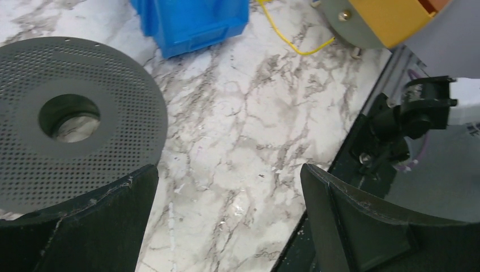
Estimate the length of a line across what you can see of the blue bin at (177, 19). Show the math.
Physical size ≈ 15.9 cm
Edges: (142, 29), (243, 29)
Size in pixels = 243 − 142 = 101 px
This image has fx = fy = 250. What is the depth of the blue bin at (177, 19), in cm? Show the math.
Distance from the camera = focal length × physical size ÷ size in pixels = 250 × 15.9 ÷ 101 = 39.4 cm
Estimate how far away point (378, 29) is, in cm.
45.4
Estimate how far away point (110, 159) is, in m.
0.257
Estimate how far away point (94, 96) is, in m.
0.271
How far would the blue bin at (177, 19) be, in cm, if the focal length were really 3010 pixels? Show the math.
Distance from the camera = focal length × physical size ÷ size in pixels = 3010 × 15.9 ÷ 101 = 473.9 cm
